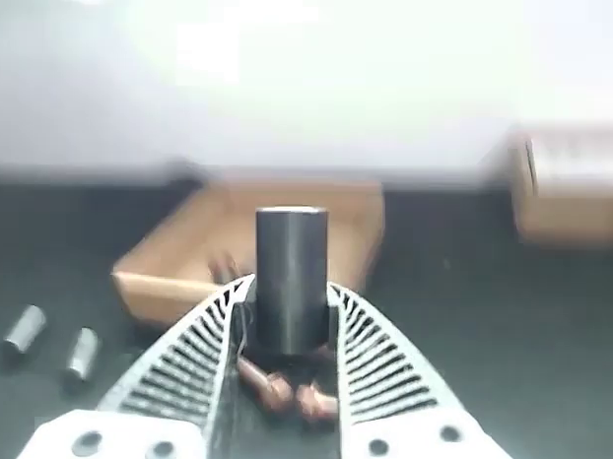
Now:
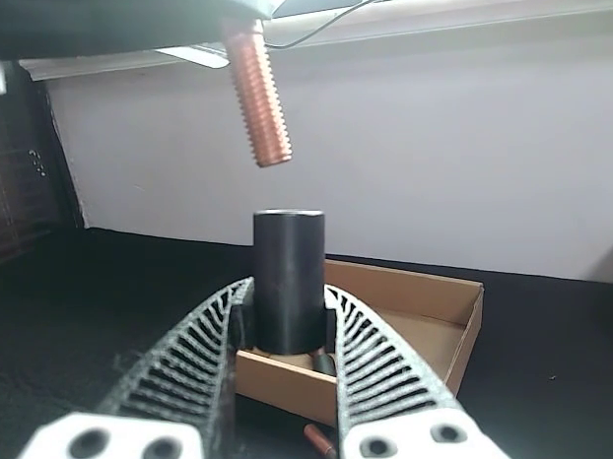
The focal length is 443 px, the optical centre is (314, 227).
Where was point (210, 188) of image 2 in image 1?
[96, 117]
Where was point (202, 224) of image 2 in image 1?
[95, 158]
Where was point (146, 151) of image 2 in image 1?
[13, 80]
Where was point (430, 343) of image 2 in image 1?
[337, 250]
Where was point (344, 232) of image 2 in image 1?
[250, 152]
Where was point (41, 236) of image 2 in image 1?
out of view
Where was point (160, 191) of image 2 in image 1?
[38, 125]
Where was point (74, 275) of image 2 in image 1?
out of view
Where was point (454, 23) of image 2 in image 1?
out of view
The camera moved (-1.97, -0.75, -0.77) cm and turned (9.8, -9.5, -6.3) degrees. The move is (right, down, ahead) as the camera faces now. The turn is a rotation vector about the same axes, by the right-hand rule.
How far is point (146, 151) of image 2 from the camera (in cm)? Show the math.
In image 1: (13, 80)
Lens distortion: small
With the camera's turn undone = (13, 80) rotated by (-9.8, 9.5, 6.3) degrees = (131, 145)
Shift in x = 131 - 146 = -15 px
Pixels from centre = 131 - 314 = -183 px
Depth = (focal length * move right - pixels from centre * move ahead) / shift = (443 * (-1.97) - (-183) * (-0.77)) / (-15) = (-872.71 - 140.91) / (-15) = -1013.62 / (-15) = 67.6 cm
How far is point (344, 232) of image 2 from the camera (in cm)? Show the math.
In image 1: (250, 152)
Lens distortion: small
With the camera's turn undone = (250, 152) rotated by (-9.8, 9.5, 6.3) degrees = (329, 226)
Shift in x = 329 - 344 = -15 px
Pixels from centre = 329 - 314 = 15 px
Depth = (focal length * move right - pixels from centre * move ahead) / shift = (443 * (-1.97) - 15 * (-0.77)) / (-15) = (-872.71 - (-11.55)) / (-15) = -861.16 / (-15) = 57.4 cm
